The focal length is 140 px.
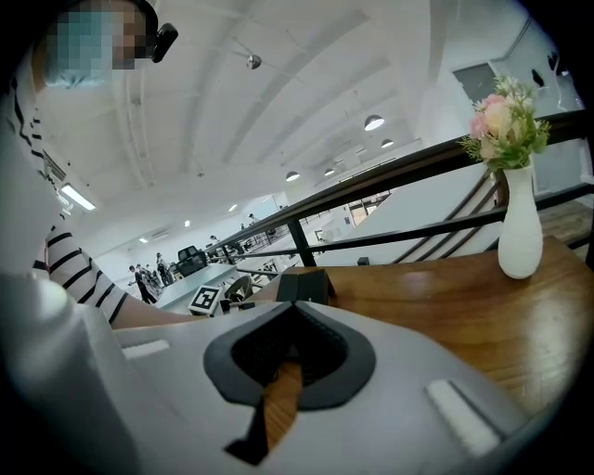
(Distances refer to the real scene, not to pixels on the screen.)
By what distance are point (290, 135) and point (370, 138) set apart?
10.759ft

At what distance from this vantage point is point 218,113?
8.453ft

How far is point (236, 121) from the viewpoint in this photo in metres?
3.061

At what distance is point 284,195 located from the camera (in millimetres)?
6435

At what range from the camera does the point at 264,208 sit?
626.8 cm

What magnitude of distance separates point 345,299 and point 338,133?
6138mm

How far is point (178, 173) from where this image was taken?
3996 millimetres

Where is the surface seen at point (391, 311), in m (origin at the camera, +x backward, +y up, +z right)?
(-0.270, -0.177, 0.225)

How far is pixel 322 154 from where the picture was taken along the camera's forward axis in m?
5.863

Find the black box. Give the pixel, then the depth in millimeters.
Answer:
[302, 285], 354 millimeters

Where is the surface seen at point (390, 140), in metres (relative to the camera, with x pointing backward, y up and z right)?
(-4.191, 3.696, 3.653)

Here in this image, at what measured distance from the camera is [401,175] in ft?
1.269

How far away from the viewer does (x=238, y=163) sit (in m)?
5.035

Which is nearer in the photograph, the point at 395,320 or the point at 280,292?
the point at 395,320

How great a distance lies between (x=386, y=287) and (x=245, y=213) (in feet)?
20.600

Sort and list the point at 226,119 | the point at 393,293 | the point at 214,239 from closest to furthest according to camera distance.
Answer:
the point at 393,293
the point at 226,119
the point at 214,239

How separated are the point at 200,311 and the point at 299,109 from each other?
495.8cm

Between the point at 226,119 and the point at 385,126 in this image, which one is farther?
the point at 385,126
